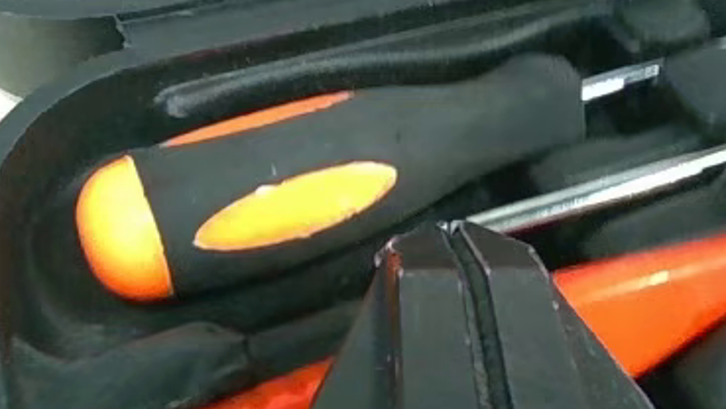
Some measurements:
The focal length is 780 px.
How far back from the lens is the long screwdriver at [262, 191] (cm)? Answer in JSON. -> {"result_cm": 11.7}
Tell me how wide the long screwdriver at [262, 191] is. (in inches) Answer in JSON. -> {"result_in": 0.9}
